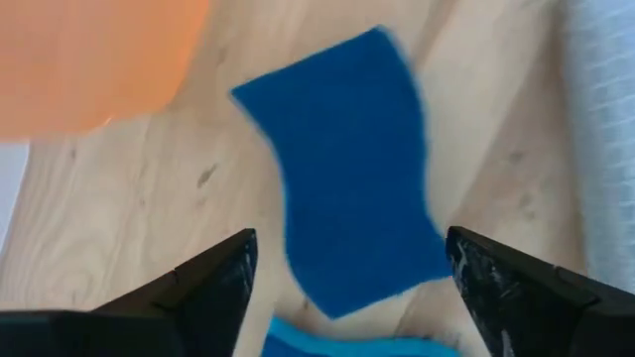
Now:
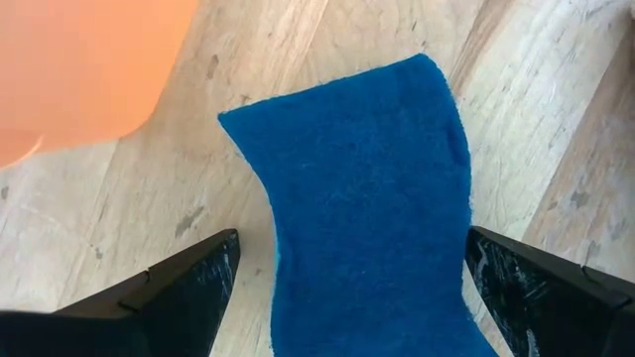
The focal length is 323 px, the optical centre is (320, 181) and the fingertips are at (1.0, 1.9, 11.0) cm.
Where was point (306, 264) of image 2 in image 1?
[306, 200]
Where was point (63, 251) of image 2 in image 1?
[116, 198]
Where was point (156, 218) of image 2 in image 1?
[182, 174]
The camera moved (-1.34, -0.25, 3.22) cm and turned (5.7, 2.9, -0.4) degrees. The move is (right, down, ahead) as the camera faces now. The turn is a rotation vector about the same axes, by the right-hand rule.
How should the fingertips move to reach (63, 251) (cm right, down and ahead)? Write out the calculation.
In image 1: (116, 198)
Lens distortion: small
Without the rotation = (116, 198) rotated by (-5.7, -2.9, 0.4) degrees = (90, 230)
Shift in x = 90 - 63 = 27 px
Pixels from centre = 90 - 320 = -230 px
Depth = (focal length * move right - pixels from centre * move ahead) / shift = (323 * (-1.34) - (-230) * 3.22) / 27 = (-432.82 - (-740.6)) / 27 = 307.78 / 27 = 11.4 cm
Right of the camera = (x - centre x) * depth / focal length = (63 - 320) * 11.4 / 323 = -9.1 cm
Down from the camera = (y - centre y) * depth / focal length = (251 - 181) * 11.4 / 323 = 2.5 cm
Offset = (right, down, depth) - fingertips = (-9.1, 2.5, 11.4) - (1.0, 1.9, 11.0) = (-10.1, 0.6, 0.4) cm
Between the fingers? no
